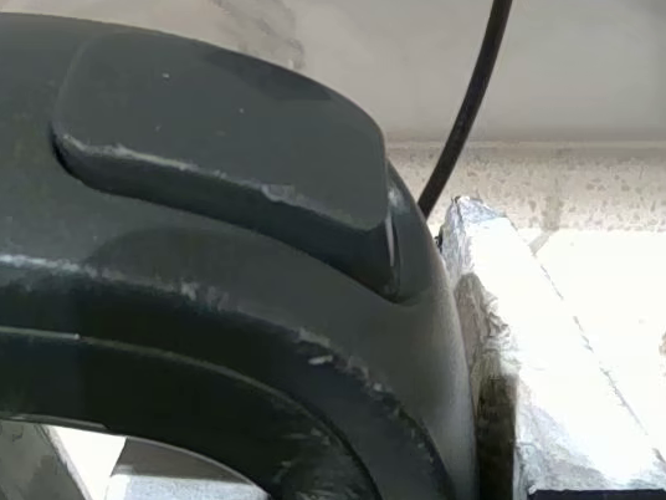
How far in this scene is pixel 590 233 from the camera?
43.1 centimetres

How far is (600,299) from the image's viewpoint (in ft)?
1.347

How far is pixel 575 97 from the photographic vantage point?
43.5 cm

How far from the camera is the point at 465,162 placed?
18.65 inches

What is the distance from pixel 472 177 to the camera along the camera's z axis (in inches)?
18.33

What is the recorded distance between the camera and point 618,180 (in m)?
0.441

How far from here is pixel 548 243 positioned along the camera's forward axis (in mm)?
433
